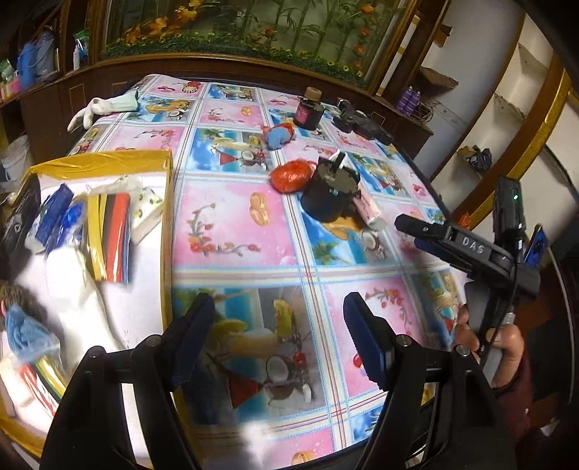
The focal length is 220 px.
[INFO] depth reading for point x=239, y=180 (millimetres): 284
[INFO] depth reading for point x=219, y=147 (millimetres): 317
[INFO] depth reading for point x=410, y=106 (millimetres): 1130
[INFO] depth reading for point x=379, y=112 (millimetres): 1226
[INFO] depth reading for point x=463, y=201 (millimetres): 1003
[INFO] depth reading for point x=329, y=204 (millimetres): 255
